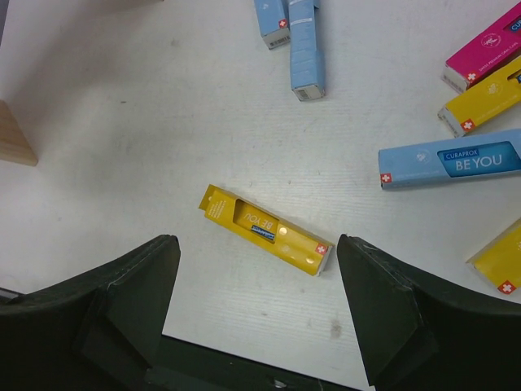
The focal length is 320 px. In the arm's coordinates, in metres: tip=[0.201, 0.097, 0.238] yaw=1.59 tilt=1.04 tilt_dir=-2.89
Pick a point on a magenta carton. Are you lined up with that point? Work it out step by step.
Magenta carton: pixel (491, 50)
Spot straight below the gripper: (331, 236)
Error right in the image ≈ 0.163 m
Error up in the image ≈ 0.179 m
Image right, in the arm's axes = (cos(yaw), sin(yaw)) = (cos(1.59), sin(1.59)) = (-0.019, 1.000)
Image up, in the arm's axes = (-sin(yaw), cos(yaw)) = (-1.000, -0.019)
Move = error right × image right + error up × image up = 0.163 × (-0.019, 1.000) + 0.179 × (-1.000, -0.019) = (-0.182, 0.160) m
Goal = tip + move = (0.201, 0.097) + (-0.182, 0.160) = (0.019, 0.257) m
Distance to move = √((-0.182)² + 0.160²) = 0.242 m
Lined up (within 0.02 m)? 0.242 ≥ 0.02, so no
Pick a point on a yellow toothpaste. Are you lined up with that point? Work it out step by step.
Yellow toothpaste: pixel (304, 250)
Spot straight below the gripper: (331, 236)
Error right in the image ≈ -0.024 m
Error up in the image ≈ -0.016 m
Image right, in the arm's axes = (cos(yaw), sin(yaw)) = (cos(1.59), sin(1.59)) = (-0.019, 1.000)
Image up, in the arm's axes = (-sin(yaw), cos(yaw)) = (-1.000, -0.019)
Move = error right × image right + error up × image up = -0.024 × (-0.019, 1.000) + (-0.016) × (-1.000, -0.019) = (0.016, -0.024) m
Goal = tip + move = (0.201, 0.097) + (0.016, -0.024) = (0.217, 0.073) m
Distance to move = √(0.016² + (-0.024)²) = 0.029 m
Lined up (within 0.02 m)? 0.029 ≥ 0.02, so no
